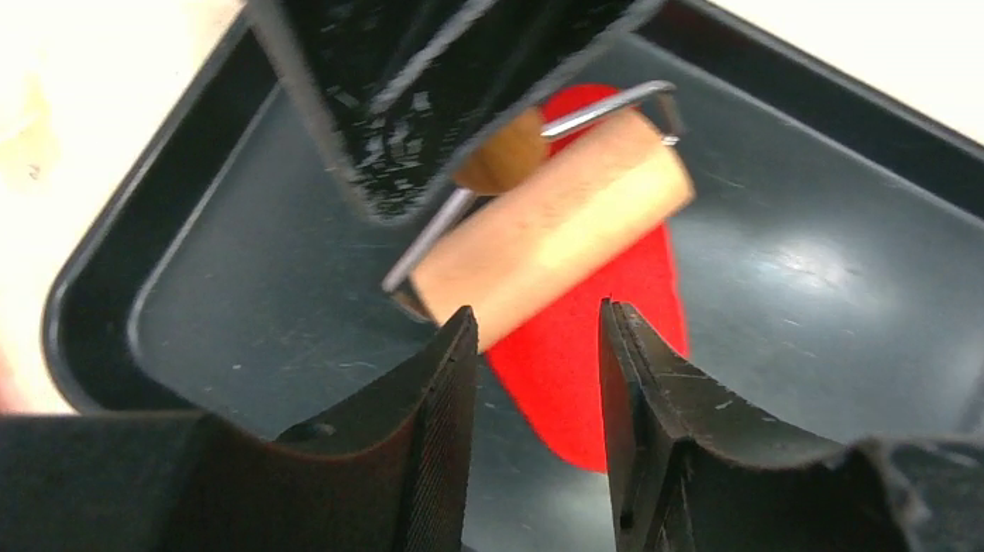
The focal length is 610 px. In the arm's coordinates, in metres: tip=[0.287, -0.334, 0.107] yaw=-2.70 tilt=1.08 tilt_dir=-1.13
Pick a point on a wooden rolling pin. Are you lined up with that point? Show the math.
Wooden rolling pin: pixel (605, 190)
Where the gripper would land if it went straight down: (546, 335)
Gap right in the image ≈ 0.019 m
Gap up in the image ≈ 0.045 m
Image right, in the arm's axes = (cos(yaw), sin(yaw)) = (cos(-2.70), sin(-2.70)) = (-0.904, -0.427)
Image up, in the arm's axes = (-sin(yaw), cos(yaw)) = (0.427, -0.904)
Move = gap right × image right + gap up × image up = 0.019 × (-0.904, -0.427) + 0.045 × (0.427, -0.904) = (0.002, -0.049) m
New position = tip + move = (0.287, -0.334) + (0.002, -0.049) = (0.289, -0.383) m
Distance to move = √(0.002² + (-0.049)²) = 0.049 m
Lined up (within 0.02 m)? 0.049 ≥ 0.02, so no
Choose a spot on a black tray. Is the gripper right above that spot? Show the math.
Black tray: pixel (904, 275)
Where the gripper would land if it went straight down: (546, 335)
Gap right in the image ≈ 0.144 m
Gap up in the image ≈ 0.025 m
Image right, in the arm's axes = (cos(yaw), sin(yaw)) = (cos(-2.70), sin(-2.70)) = (-0.904, -0.427)
Image up, in the arm's axes = (-sin(yaw), cos(yaw)) = (0.427, -0.904)
Move = gap right × image right + gap up × image up = 0.144 × (-0.904, -0.427) + 0.025 × (0.427, -0.904) = (-0.120, -0.084) m
New position = tip + move = (0.287, -0.334) + (-0.120, -0.084) = (0.167, -0.418) m
Distance to move = √((-0.120)² + (-0.084)²) = 0.146 m
Lined up (within 0.02 m)? 0.146 ≥ 0.02, so no
